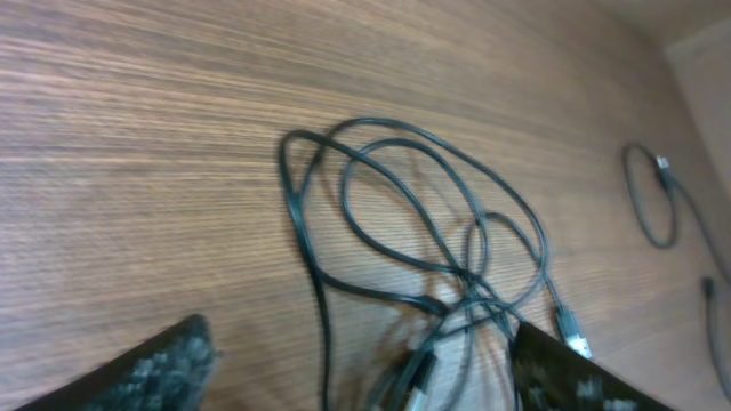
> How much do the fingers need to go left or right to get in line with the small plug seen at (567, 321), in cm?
right by 13 cm
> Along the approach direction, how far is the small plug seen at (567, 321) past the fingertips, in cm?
11 cm
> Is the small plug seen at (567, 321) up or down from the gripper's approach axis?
down
